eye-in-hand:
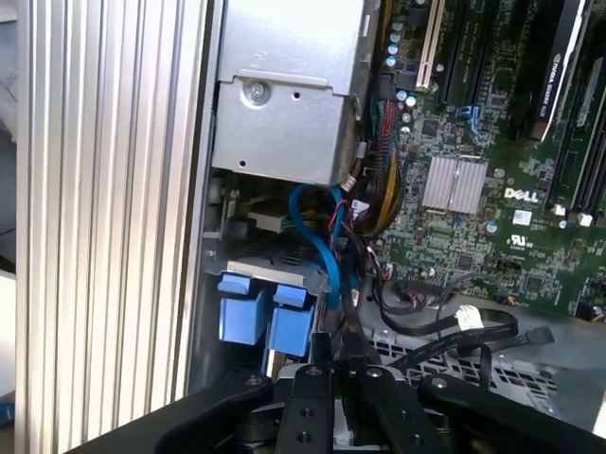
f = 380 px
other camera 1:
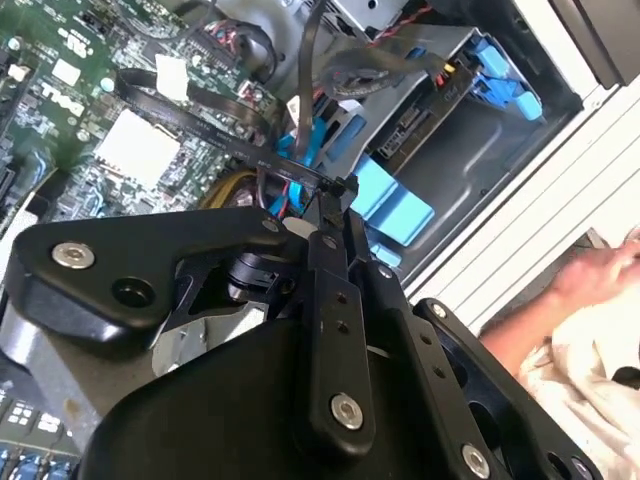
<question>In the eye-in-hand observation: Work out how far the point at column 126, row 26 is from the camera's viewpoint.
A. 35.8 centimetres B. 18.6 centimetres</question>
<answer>A.</answer>
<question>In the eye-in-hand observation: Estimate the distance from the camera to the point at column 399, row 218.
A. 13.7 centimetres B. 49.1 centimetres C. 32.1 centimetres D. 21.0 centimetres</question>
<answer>C.</answer>
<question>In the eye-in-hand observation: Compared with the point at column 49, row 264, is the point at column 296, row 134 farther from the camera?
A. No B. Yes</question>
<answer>A.</answer>
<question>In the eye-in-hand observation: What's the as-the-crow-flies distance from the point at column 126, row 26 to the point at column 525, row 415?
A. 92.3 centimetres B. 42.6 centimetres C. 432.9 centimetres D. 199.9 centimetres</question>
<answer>B.</answer>
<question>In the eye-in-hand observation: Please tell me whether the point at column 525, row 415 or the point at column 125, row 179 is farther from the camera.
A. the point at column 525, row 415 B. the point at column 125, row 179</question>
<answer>B.</answer>
